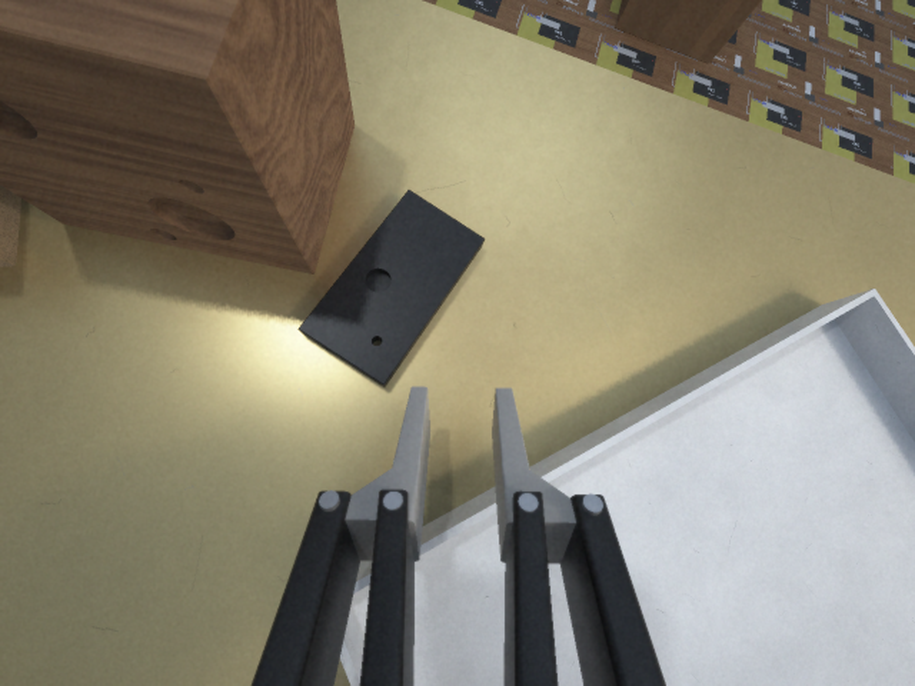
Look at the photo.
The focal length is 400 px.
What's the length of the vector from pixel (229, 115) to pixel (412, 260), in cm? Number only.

8.9

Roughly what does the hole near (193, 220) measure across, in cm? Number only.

2.6

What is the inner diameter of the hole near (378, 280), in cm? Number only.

1.1

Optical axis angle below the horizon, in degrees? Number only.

75

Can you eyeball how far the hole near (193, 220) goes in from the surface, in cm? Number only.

0.5

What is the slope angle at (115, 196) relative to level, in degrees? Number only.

90

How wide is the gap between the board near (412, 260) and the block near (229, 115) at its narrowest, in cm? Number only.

1.2

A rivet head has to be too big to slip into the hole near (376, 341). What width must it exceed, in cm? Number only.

0.4

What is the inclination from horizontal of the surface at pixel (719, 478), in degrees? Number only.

0

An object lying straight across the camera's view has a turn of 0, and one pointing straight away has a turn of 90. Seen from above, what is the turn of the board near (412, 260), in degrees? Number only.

58

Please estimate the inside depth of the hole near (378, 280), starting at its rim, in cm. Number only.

0.4

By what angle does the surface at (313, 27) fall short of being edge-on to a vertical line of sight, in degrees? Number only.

0

